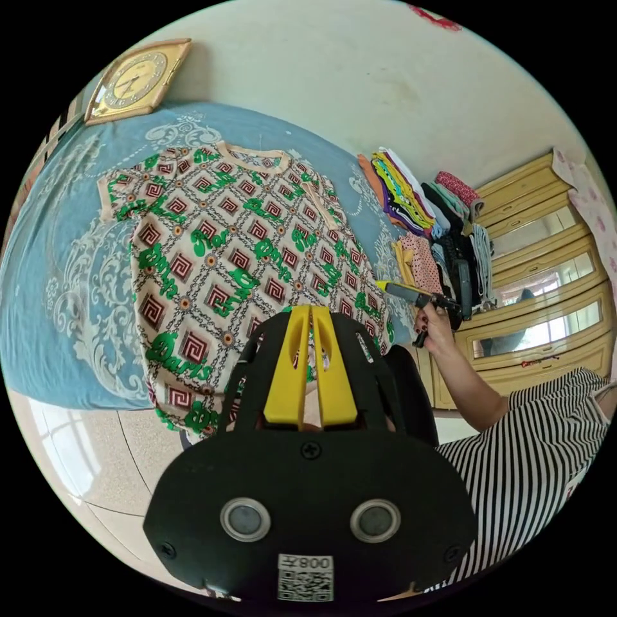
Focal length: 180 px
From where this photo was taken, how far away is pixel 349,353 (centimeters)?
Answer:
Roughly 8.7 cm from the viewpoint.
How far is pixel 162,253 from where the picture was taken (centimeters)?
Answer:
It's 23.5 cm away.
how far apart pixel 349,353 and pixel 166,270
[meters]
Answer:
Around 0.310 m.
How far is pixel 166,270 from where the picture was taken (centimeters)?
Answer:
About 23.6 cm from the camera.
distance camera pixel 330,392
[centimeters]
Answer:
Around 7.0 cm.
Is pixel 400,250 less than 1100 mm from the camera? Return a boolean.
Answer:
True
